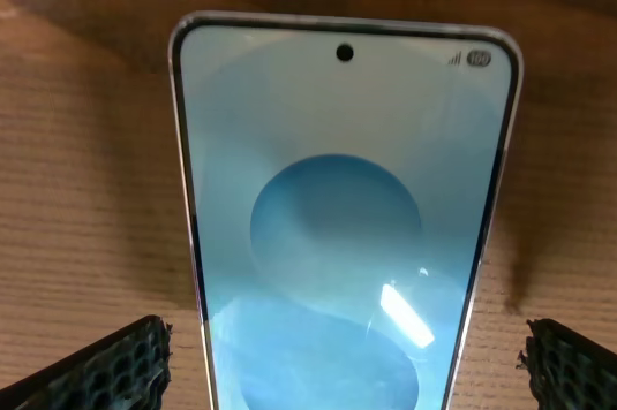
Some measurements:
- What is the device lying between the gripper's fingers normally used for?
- It is normally used for making calls, sending messages and running apps.
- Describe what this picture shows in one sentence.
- A smartphone with a pale blue wallpaper lies face up on a brown wooden surface, with two dark, textured gripper fingers at the lower corners.
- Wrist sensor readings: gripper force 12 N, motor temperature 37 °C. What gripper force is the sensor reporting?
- The sensor is reporting a gripper force of 12 N.
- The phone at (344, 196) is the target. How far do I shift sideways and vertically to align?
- right by 0.0 cm, then up by 3.7 cm
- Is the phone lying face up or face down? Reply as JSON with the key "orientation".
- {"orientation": "face up"}
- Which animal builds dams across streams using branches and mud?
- The beaver.
